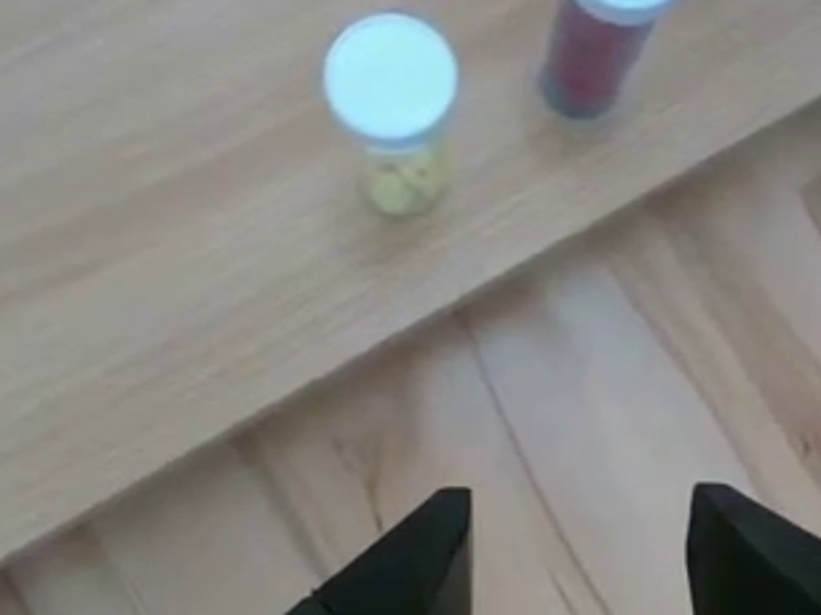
The estimated width of the white cap @ [391, 68] is 26 mm.
Measured from the camera, the white cap @ [391, 68] is 171 mm away.
